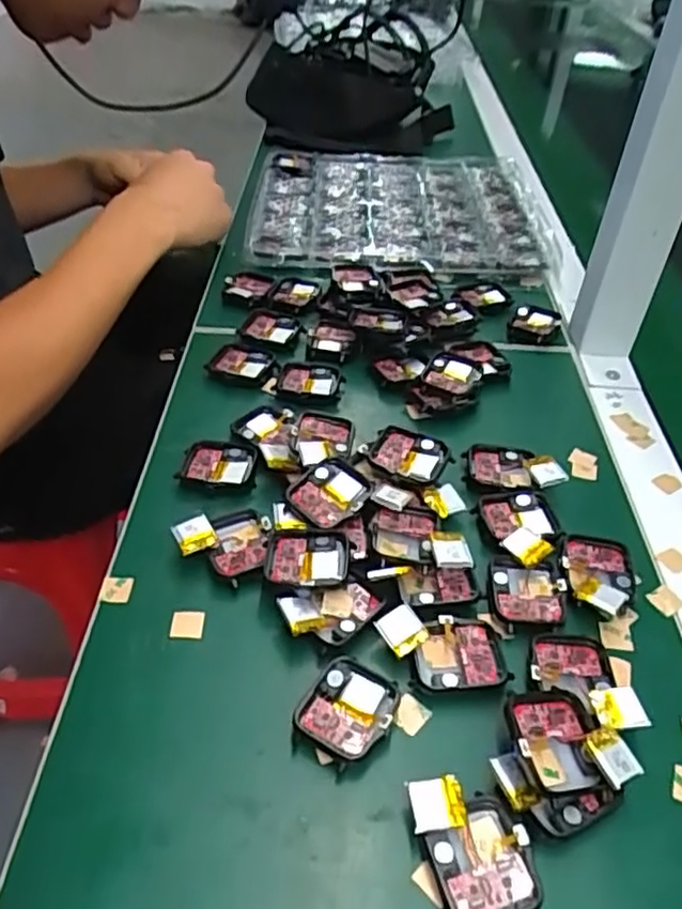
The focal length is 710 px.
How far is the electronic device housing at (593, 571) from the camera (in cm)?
37.7
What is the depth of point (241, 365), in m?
0.509
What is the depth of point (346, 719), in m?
0.310
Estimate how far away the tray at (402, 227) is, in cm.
71.0
